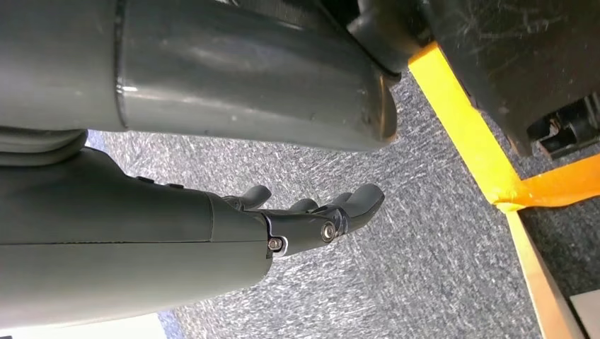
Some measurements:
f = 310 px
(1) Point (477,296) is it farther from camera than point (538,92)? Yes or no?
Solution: yes
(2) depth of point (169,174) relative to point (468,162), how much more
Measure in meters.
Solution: 0.486 m
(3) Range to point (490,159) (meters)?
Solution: 0.579 m
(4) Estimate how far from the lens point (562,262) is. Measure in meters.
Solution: 0.547 m
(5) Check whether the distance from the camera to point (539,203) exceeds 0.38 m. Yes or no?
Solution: yes
